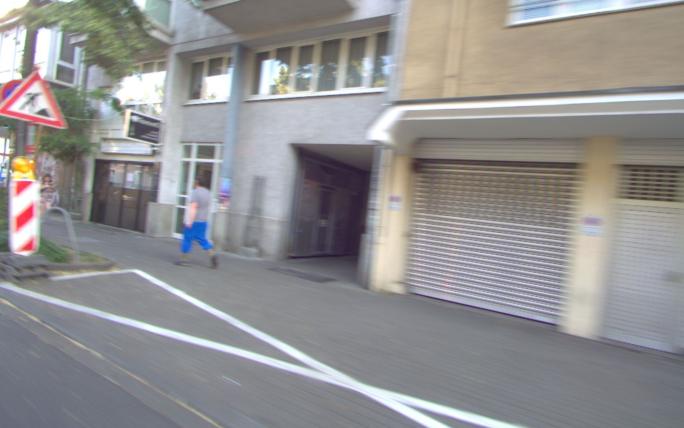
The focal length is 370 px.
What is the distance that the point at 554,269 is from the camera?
625 cm

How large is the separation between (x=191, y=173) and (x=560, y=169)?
32.0 ft

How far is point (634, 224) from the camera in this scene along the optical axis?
5691 millimetres

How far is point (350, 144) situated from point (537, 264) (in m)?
4.55

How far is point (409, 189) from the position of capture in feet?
24.6

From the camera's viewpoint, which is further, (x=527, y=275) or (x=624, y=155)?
(x=527, y=275)

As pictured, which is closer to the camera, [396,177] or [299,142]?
[396,177]

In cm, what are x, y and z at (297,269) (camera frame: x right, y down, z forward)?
(-104, 126, 879)

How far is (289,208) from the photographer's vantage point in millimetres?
9726

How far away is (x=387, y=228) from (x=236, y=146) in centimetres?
529

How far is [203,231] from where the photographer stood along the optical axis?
7.56 metres

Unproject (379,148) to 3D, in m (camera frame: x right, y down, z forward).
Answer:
(0.76, -1.27, 7.60)

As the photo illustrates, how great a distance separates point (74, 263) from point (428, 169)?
6.74 m

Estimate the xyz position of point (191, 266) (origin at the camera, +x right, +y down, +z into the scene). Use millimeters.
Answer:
(-3076, 1031, 7621)

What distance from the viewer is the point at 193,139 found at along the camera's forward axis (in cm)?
1140

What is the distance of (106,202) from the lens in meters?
13.1

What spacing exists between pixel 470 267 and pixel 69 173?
1471 centimetres

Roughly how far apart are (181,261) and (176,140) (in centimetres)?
544

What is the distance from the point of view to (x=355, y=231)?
13.9m

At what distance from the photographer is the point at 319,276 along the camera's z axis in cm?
823

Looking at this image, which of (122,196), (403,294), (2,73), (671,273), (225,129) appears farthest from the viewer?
(2,73)

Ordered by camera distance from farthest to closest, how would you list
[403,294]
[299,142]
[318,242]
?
[318,242] → [299,142] → [403,294]

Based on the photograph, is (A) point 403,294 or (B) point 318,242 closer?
(A) point 403,294
